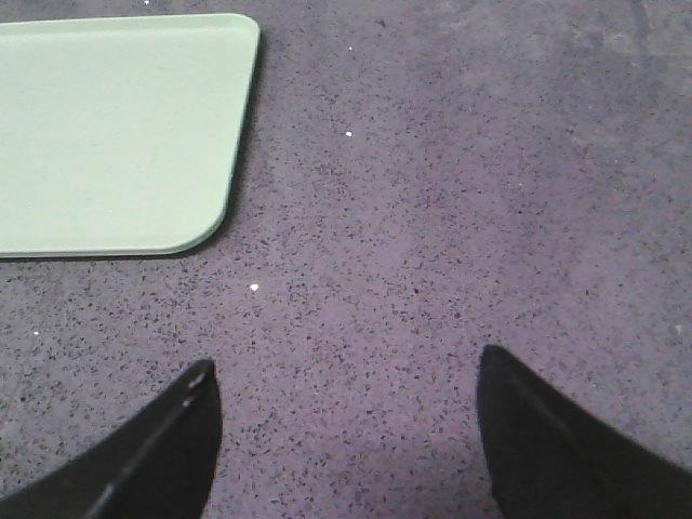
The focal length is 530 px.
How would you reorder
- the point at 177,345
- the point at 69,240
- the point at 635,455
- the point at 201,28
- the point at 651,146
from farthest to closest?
the point at 201,28, the point at 651,146, the point at 69,240, the point at 177,345, the point at 635,455

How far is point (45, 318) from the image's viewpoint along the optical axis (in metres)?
0.307

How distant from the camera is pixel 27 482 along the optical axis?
25.2 centimetres

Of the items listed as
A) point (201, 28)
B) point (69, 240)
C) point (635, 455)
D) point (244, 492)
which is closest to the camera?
point (635, 455)

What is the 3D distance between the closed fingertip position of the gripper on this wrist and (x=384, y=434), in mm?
153

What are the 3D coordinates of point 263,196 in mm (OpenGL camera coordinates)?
(-53, 34, -358)

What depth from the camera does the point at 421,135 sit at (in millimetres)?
386

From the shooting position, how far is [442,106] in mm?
405

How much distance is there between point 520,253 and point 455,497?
0.472 ft

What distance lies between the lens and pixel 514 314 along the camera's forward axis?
0.292 metres

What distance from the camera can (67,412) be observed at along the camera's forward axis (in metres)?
0.273

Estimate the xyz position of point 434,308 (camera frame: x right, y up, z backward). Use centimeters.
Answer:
(5.1, -3.4, -29.7)

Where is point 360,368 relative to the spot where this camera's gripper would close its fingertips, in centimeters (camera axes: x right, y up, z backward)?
(0.6, -3.1, -16.1)

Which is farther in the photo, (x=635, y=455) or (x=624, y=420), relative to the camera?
(x=624, y=420)

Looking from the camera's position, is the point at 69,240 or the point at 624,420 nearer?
the point at 624,420

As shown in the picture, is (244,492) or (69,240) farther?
(69,240)

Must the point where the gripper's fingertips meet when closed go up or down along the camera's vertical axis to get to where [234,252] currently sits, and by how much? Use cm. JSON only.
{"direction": "up", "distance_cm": 2.9}

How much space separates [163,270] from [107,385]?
2.90 inches

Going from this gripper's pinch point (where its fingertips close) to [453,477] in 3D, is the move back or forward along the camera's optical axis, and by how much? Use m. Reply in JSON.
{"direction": "forward", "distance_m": 0.127}

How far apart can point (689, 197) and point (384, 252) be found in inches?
7.64

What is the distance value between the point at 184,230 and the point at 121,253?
39 mm

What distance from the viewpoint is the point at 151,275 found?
32.2 cm

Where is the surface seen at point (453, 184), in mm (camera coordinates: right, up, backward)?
(74, 42, -354)

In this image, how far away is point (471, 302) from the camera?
298 millimetres

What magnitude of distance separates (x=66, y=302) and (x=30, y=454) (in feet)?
0.286

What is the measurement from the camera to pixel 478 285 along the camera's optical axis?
0.998 feet

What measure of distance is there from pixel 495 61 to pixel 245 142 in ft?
0.703
